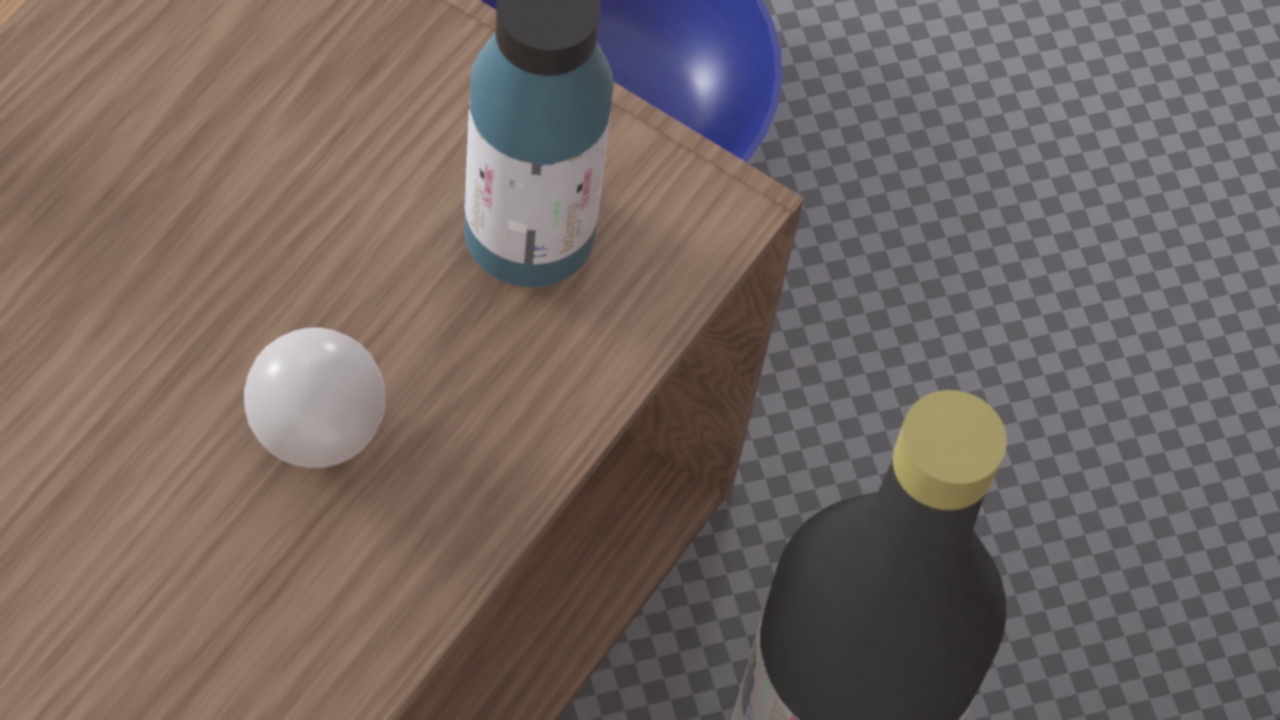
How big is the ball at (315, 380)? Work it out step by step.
Physical size ≈ 4.2 cm
Endpoints: (315, 328), (315, 467)
Apparent size = 467 - 328 = 139 px
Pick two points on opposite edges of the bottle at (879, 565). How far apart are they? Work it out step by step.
Physical size ≈ 7.1 cm
Endpoints: (791, 539), (1005, 602)
Apparent size = sqrt((1005 - 791)^2 + (602 - 539)^2) = 223 px
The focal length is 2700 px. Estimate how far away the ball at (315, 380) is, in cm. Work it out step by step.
Distance = focal length * physical size / apparent size = 2700 * 4.2 / 139 = 81.6 cm
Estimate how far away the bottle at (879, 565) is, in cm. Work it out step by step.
Distance = focal length * physical size / apparent size = 2700 * 7.1 / 223 = 86.0 cm
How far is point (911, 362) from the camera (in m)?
1.130
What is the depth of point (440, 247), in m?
0.881
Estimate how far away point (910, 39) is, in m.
1.210
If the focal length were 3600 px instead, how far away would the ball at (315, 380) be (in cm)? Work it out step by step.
Distance = focal length * physical size / apparent size = 3600 * 4.2 / 139 = 108.8 cm
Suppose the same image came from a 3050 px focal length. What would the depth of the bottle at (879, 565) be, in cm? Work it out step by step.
Distance = focal length * physical size / apparent size = 3050 * 7.1 / 223 = 97.1 cm
